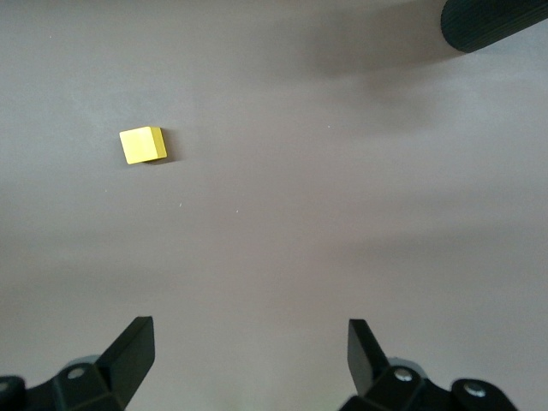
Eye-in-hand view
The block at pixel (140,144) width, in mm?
Roughly 62 millimetres.
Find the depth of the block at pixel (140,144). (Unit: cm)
Roughly 50.4 centimetres.
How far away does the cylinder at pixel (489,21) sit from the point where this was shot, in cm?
Roughly 39.6 centimetres.
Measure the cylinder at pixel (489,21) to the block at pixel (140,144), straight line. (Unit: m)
Roughly 0.493 metres.
